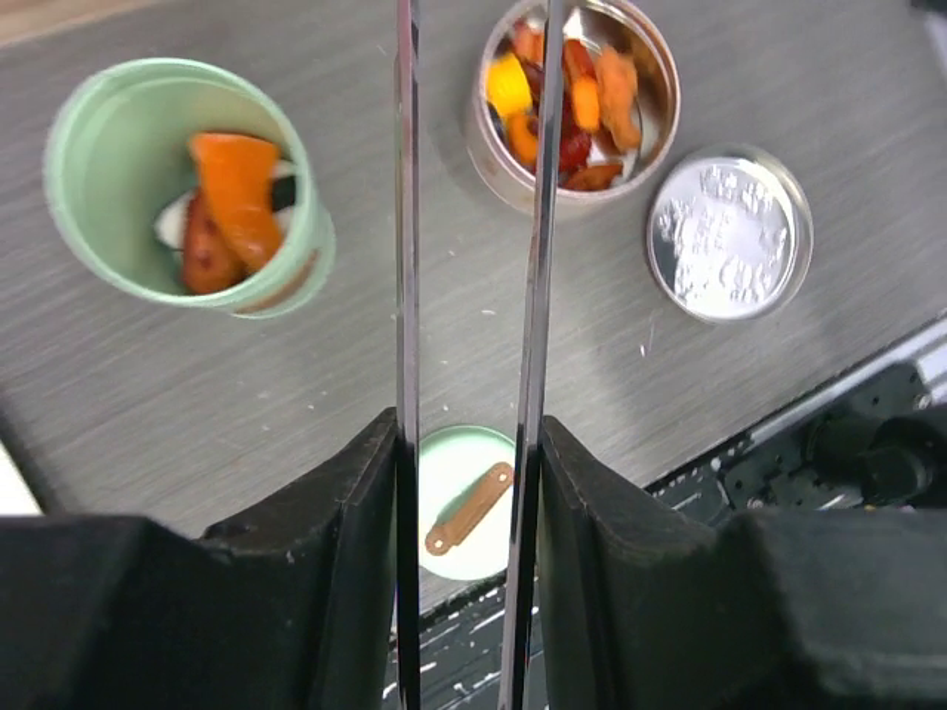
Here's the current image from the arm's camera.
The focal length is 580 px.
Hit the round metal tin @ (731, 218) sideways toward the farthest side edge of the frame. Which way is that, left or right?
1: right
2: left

2

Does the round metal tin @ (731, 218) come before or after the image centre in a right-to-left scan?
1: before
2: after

1

